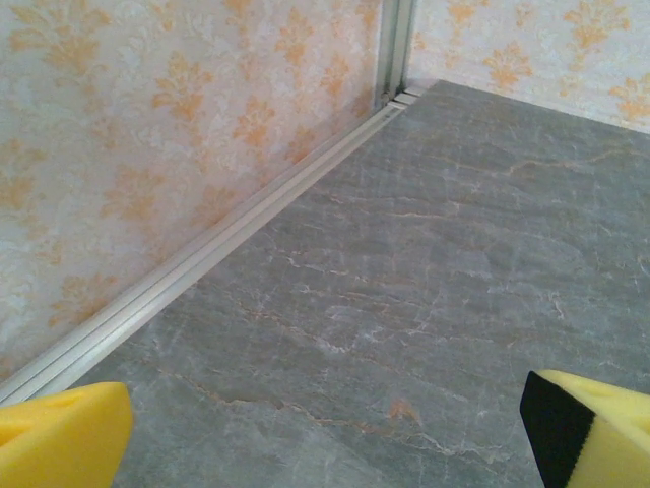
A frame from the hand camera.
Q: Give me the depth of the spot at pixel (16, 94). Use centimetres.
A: 22.9 centimetres
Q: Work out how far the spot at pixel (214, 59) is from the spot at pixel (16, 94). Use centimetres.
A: 14.9 centimetres
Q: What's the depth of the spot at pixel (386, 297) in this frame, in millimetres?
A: 286 millimetres
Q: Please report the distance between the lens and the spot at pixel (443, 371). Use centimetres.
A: 24.6 centimetres
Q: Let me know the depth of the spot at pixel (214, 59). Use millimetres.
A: 329 millimetres
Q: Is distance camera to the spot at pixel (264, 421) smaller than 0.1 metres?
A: no
